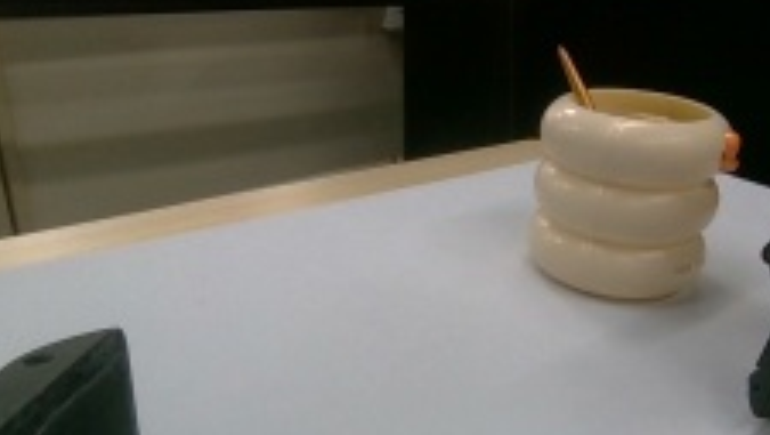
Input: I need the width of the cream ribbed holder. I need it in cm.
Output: 9.8
